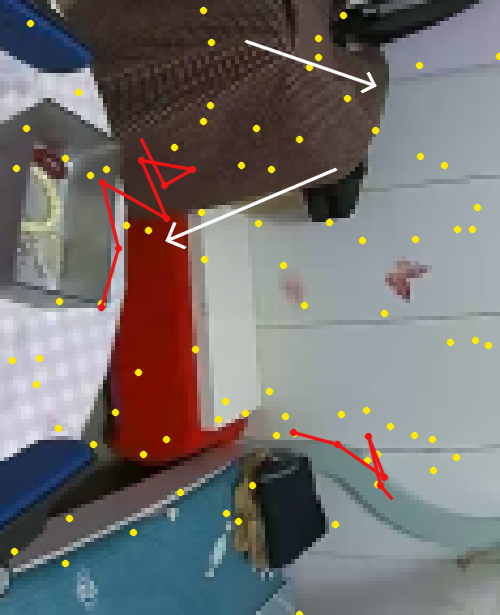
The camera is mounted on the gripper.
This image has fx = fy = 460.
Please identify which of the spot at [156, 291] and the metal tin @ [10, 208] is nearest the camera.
The metal tin @ [10, 208] is closer.
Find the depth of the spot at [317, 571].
About 1378 millimetres from the camera.
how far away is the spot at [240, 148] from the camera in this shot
868 millimetres.
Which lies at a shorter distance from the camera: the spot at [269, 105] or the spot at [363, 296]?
Closer: the spot at [269, 105]
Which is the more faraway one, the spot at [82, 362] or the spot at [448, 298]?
The spot at [448, 298] is the more distant one.
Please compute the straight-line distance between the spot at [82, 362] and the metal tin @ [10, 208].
The distance is about 172 millimetres.
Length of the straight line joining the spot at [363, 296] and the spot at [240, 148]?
They're about 657 millimetres apart.
